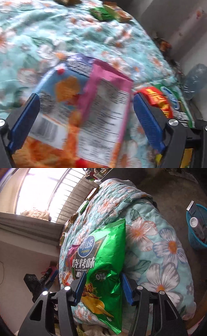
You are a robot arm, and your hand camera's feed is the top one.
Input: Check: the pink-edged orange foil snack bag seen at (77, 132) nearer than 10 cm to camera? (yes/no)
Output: No
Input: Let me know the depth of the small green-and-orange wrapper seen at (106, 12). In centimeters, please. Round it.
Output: 37 cm or so.
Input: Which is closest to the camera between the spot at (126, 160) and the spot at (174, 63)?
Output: The spot at (126, 160) is nearer.
